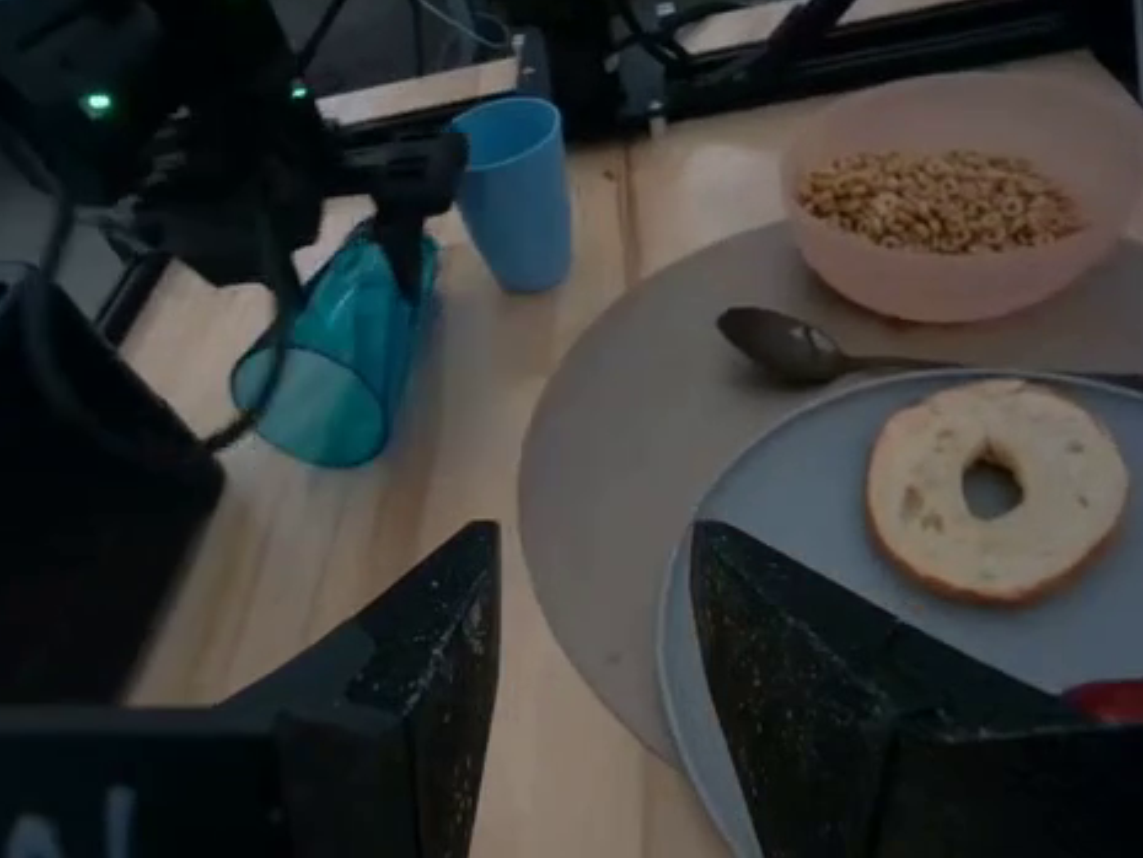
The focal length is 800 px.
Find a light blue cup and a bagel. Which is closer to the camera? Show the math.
Light blue cup: at (512, 200), depth ≈ 45.7 cm
Bagel: at (999, 561), depth ≈ 31.1 cm
Comparison: 31.1 < 45.7
Answer: bagel
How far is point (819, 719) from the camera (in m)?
0.070
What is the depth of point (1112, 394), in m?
0.350
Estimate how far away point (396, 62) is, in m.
2.933
